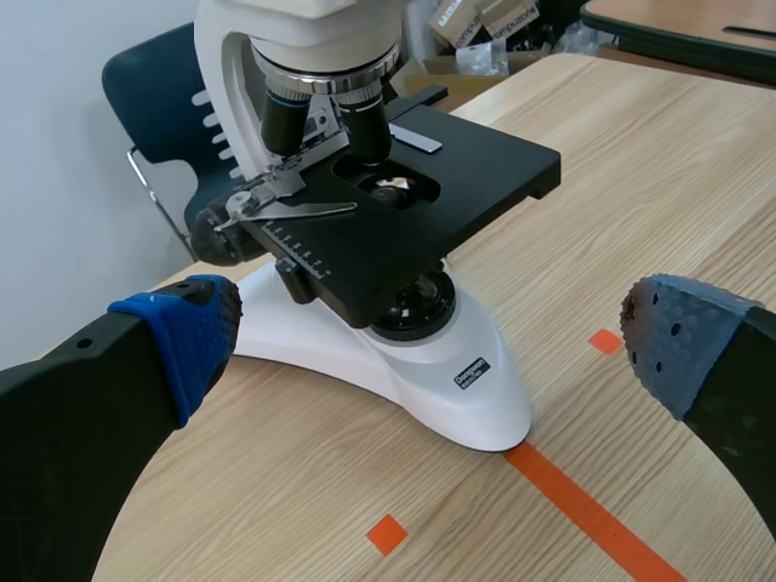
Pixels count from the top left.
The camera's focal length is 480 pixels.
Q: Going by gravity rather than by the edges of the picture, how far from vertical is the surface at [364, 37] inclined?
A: 32 deg
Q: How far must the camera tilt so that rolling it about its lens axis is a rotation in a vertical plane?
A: 45 deg
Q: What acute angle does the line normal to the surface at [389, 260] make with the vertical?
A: 2 deg
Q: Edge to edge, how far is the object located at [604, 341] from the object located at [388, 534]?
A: 19.5 cm
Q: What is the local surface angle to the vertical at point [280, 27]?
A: 0 deg
